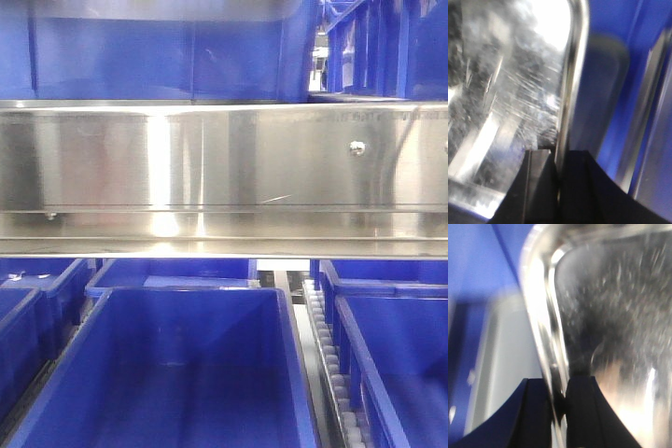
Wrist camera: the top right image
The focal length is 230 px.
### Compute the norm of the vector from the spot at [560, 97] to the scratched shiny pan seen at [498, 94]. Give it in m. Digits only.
0.043

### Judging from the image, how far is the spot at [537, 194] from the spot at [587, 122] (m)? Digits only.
0.178

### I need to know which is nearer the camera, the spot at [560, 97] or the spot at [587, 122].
spot at [560, 97]

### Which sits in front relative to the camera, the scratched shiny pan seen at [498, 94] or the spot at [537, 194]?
spot at [537, 194]

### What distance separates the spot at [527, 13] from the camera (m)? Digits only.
0.126

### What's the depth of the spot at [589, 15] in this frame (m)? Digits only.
0.239

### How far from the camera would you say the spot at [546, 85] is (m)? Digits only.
0.133

